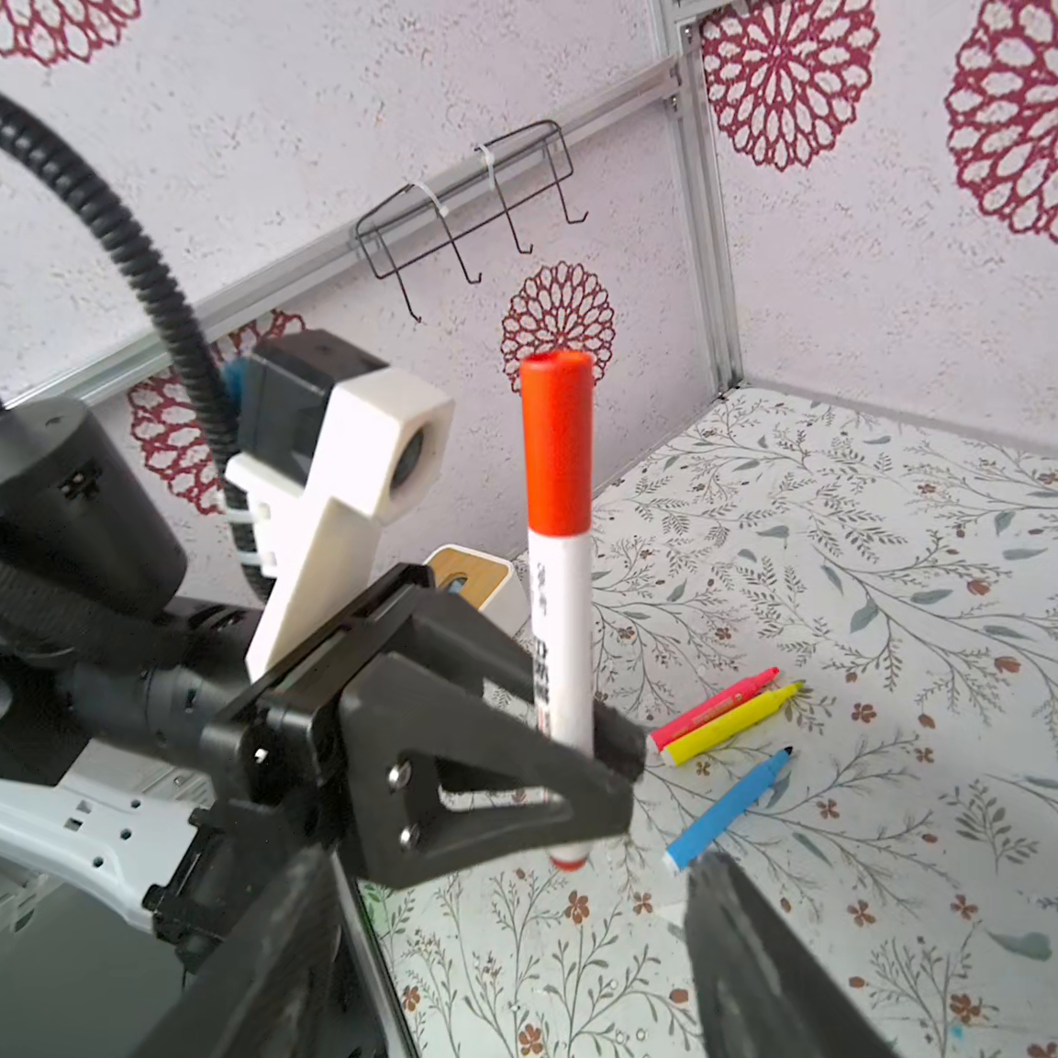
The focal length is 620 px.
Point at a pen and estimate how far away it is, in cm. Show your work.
Location: (562, 619)
Opposite edges: (556, 351), (556, 740)
Size in pixels = 740 - 351 = 389 px
Real size ~ 9.4 cm
Depth = focal length * real size / size in pixels = 620 * 9.4 / 389 = 15.0 cm
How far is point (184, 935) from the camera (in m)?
0.364
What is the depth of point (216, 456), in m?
0.169
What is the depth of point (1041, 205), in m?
0.517
